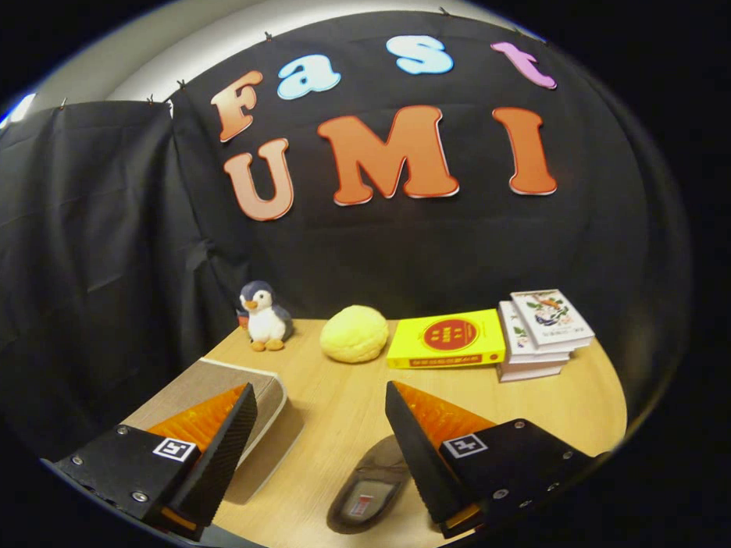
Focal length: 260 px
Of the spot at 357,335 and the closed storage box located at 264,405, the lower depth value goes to the closed storage box located at 264,405.
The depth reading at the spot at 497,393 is 433 mm.
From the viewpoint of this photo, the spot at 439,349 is 547 mm away.
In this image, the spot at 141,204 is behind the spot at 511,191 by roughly 108 mm.
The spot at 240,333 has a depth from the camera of 796 mm.
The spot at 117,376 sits 537 mm from the camera.
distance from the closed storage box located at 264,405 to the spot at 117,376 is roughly 830 mm
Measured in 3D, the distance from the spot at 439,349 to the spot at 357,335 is 196 mm.
